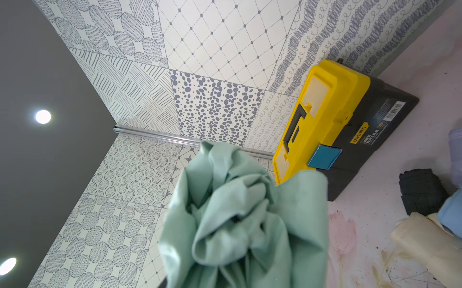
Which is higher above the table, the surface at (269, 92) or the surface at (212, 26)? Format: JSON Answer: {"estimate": "surface at (212, 26)"}
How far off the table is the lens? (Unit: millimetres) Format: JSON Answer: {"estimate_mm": 387}
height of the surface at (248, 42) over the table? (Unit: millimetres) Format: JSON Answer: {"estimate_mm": 357}
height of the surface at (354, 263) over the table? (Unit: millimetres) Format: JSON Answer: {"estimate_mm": 0}
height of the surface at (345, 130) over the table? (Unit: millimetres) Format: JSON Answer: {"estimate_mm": 121}
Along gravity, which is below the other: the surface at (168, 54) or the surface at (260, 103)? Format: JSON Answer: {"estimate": "surface at (260, 103)"}
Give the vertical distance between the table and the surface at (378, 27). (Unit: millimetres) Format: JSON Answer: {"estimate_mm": 66}
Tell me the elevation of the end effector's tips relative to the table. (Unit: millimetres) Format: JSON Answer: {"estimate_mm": 372}
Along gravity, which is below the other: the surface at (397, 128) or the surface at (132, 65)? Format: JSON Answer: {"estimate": "surface at (397, 128)"}
